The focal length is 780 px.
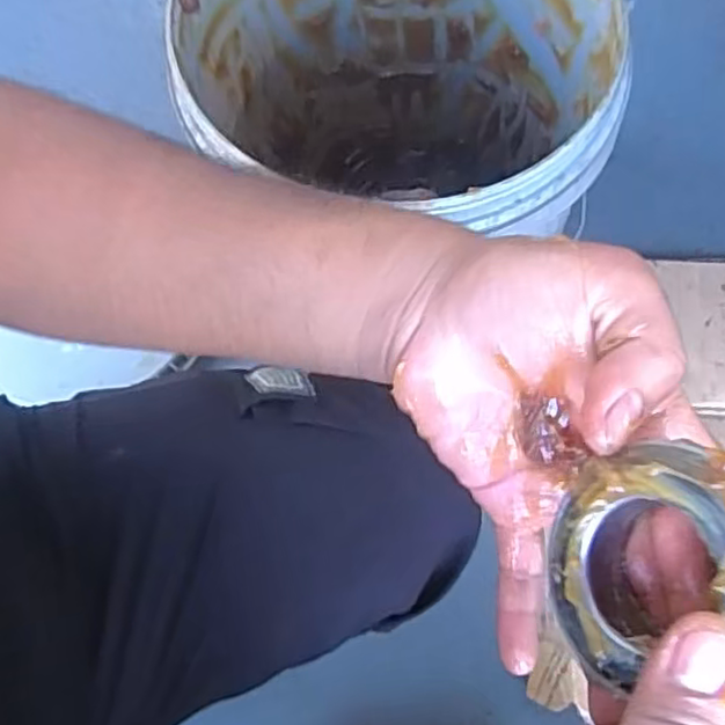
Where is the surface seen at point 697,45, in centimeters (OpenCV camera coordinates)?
(42.8, -40.0, 97.2)

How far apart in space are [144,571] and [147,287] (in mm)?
221

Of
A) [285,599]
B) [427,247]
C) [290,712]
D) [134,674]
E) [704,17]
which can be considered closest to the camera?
[427,247]

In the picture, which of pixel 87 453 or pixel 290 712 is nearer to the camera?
pixel 87 453

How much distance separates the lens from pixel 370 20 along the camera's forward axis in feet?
2.39

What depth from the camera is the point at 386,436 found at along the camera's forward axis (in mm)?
540

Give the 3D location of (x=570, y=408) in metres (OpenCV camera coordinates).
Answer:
(0.070, 0.016, 0.251)

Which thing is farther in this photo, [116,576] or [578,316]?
[116,576]

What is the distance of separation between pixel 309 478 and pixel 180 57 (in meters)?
0.29

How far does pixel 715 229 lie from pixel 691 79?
0.698 ft

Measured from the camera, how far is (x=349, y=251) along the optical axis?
0.28 metres

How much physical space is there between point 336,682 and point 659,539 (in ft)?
2.00

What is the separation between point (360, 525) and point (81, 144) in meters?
0.29

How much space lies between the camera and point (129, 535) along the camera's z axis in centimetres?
45.8

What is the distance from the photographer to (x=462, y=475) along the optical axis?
28.2 cm

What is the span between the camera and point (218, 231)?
28.9 cm

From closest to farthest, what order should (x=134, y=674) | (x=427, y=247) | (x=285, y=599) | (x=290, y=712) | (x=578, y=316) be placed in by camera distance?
(x=578, y=316)
(x=427, y=247)
(x=134, y=674)
(x=285, y=599)
(x=290, y=712)

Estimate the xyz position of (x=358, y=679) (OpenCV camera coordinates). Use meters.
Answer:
(-0.003, 0.313, 0.746)

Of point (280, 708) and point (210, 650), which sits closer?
point (210, 650)

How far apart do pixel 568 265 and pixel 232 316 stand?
128mm

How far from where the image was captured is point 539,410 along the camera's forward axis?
250 mm

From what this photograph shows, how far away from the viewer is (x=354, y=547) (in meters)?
0.51

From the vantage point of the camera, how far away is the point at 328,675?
754 mm
